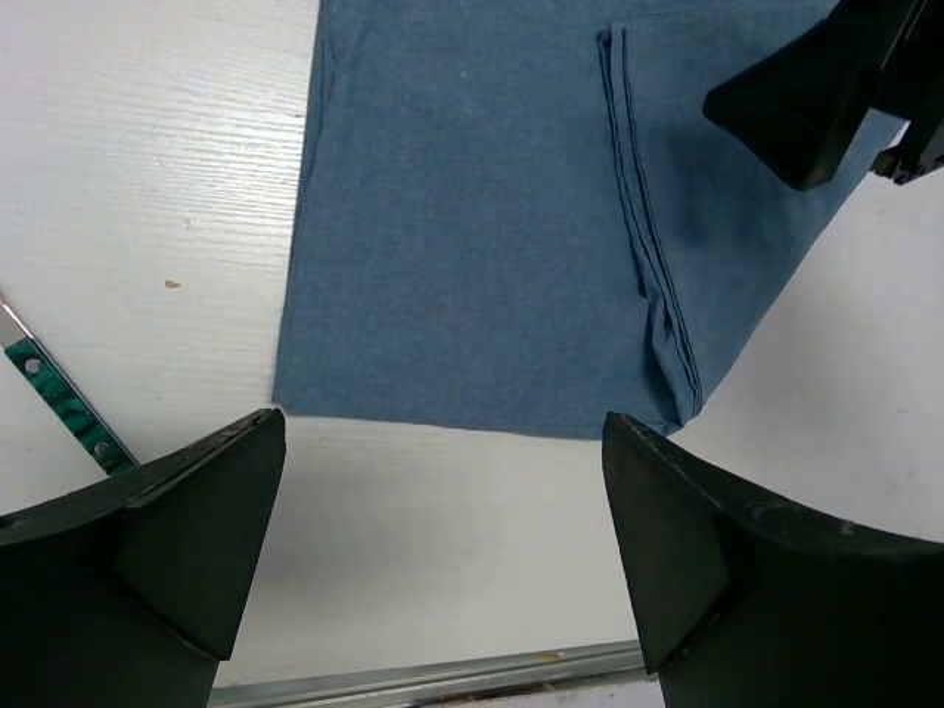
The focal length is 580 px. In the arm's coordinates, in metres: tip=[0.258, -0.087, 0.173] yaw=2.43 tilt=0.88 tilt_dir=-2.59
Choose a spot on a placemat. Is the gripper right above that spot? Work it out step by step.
Placemat: pixel (472, 221)
Spot straight below the gripper: (346, 373)
Gap right in the image ≈ 0.067 m
Gap up in the image ≈ 0.080 m
Image right, in the arm's axes = (cos(yaw), sin(yaw)) = (cos(2.43), sin(2.43)) = (-0.757, 0.653)
Image up, in the arm's axes = (-sin(yaw), cos(yaw)) = (-0.653, -0.757)
Move = gap right * image right + gap up * image up = 0.067 * (-0.757, 0.653) + 0.080 * (-0.653, -0.757) = (-0.103, -0.017) m
Target = tip + move = (0.258, -0.087) + (-0.103, -0.017) = (0.155, -0.104) m
Length of the move = sqrt((-0.103)^2 + (-0.017)^2) = 0.104 m
Lined up (within 0.02 m)? 0.104 >= 0.02, so no
